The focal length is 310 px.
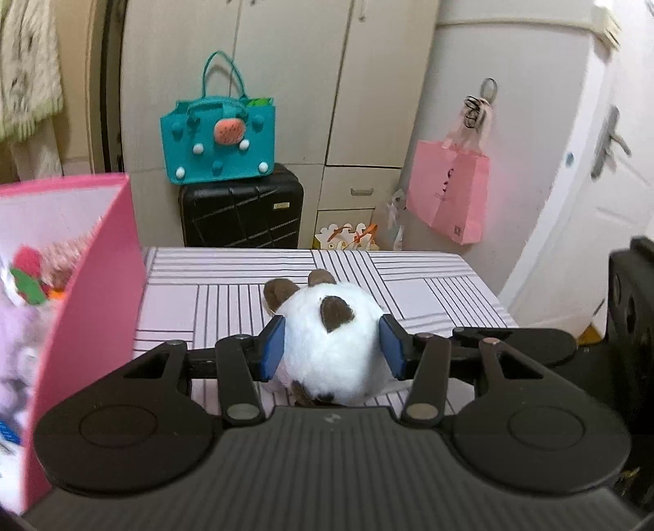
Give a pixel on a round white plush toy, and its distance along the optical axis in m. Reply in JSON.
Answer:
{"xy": [333, 347], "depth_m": 0.140}

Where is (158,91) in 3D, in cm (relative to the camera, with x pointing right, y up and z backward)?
(-50.2, 47.2, -70.3)

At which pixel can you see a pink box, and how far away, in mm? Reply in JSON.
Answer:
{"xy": [98, 282], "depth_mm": 144}

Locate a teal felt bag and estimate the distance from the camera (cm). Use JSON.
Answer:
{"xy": [219, 139], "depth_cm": 67.8}

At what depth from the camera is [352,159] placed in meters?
1.093

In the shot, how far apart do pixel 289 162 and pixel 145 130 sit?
1.638ft

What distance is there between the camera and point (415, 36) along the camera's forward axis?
86.8 centimetres

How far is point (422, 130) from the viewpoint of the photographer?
107.8cm

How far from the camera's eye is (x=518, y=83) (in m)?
0.625

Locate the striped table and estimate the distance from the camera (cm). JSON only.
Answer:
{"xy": [429, 286], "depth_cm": 34.4}

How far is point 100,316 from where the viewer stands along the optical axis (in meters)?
0.143

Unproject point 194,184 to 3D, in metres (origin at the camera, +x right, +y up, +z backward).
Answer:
(-0.362, 0.183, -0.749)

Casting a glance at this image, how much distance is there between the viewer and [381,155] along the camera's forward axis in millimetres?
1127

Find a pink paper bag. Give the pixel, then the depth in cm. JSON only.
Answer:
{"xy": [450, 192], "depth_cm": 85.5}

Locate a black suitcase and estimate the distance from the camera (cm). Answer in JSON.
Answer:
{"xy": [241, 213], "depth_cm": 80.2}

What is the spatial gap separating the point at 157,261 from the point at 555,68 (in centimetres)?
90.1

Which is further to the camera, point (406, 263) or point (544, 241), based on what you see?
point (544, 241)

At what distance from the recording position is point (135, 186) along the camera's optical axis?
32.78 inches

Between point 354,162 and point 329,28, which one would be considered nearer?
point 329,28

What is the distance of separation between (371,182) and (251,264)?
0.950m

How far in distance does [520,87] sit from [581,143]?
22.9 cm

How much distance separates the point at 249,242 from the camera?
0.862 meters

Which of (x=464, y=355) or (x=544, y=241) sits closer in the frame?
(x=464, y=355)
